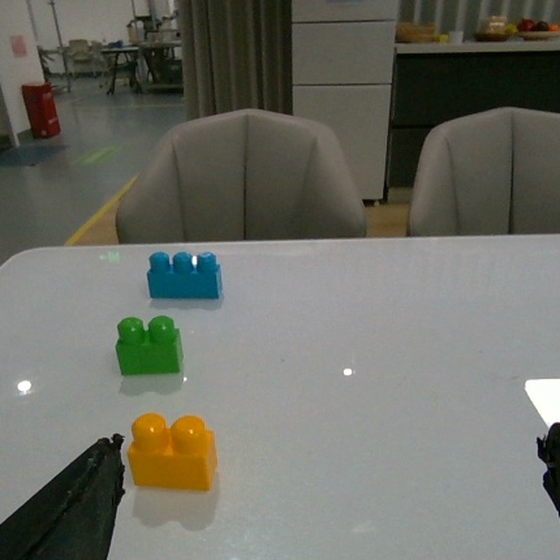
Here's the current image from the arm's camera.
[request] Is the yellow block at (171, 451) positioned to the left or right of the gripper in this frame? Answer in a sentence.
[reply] Horizontally, the yellow block at (171, 451) is offset from the gripper to the left.
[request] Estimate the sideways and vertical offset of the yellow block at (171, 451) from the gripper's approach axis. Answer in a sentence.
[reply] To center the yellow block at (171, 451) on the tool axis, the gripper moves 0.086 m to the left and 0.217 m down.
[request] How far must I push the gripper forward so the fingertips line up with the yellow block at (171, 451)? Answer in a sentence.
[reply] In the gripper's forward direction, the gap from the tips to the yellow block at (171, 451) measures 0.217 m.
